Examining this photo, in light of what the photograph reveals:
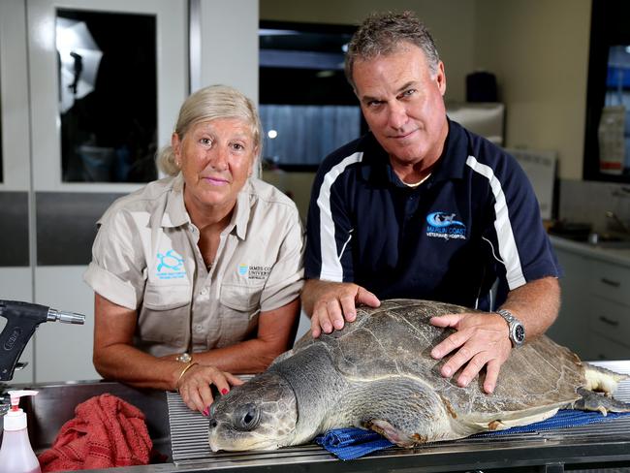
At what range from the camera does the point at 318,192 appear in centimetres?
178

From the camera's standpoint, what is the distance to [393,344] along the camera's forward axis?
1.26 meters

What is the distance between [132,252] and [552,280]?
3.48ft

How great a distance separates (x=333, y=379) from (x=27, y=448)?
536 mm

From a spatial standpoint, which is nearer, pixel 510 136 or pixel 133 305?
pixel 133 305

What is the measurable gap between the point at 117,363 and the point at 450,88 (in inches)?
189

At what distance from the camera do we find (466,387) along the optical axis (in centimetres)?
121

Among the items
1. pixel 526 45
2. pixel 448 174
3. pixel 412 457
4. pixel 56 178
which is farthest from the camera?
pixel 526 45

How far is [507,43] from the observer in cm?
539

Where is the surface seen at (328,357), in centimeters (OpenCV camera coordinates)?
(3, 23, 126)

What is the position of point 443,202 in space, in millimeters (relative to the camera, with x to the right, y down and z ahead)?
(326, -87, 1664)

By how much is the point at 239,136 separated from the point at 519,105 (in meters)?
4.09

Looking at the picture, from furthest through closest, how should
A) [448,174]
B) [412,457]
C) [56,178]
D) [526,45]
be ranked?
[526,45], [56,178], [448,174], [412,457]

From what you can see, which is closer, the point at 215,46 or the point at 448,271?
the point at 448,271

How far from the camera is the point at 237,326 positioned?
183 centimetres

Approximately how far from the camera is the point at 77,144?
322cm

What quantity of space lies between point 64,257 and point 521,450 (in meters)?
2.67

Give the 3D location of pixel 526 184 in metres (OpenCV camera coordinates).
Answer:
(0.52, -0.13, 1.62)

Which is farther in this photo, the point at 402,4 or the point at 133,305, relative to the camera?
the point at 402,4

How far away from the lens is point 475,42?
5.84 m

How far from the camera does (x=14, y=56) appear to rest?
10.2ft

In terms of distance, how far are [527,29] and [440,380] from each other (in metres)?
4.56

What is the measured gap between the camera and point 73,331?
3.22m
